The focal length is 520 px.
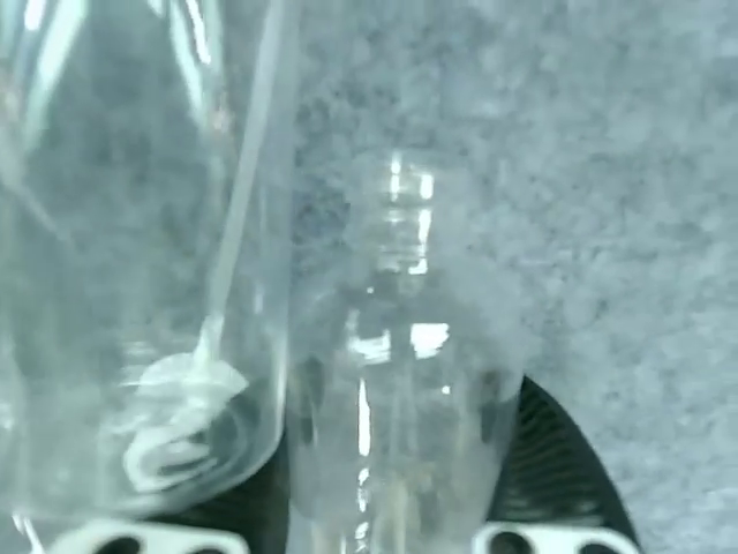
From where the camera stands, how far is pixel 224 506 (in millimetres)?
93

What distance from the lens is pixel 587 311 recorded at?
0.118 meters

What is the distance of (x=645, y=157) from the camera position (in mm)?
107

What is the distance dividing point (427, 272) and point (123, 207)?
0.222 ft

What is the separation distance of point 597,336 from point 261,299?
0.258 ft

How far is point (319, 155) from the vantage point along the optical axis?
10.5 cm

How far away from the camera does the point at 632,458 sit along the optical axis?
5.21 inches

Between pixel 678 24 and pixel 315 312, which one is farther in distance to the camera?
pixel 315 312

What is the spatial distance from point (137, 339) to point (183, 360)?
12 mm

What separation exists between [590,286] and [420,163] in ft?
0.155

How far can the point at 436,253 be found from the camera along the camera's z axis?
0.120 m

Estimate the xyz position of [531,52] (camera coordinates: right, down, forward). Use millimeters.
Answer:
(28, -43, 99)

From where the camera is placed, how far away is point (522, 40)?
0.322 ft

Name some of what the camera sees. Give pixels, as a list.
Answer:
- clear capless bottle (398, 346)

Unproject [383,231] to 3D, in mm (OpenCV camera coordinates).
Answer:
(0, -10, 117)

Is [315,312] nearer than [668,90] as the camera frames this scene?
No

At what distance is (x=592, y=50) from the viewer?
9.9 centimetres
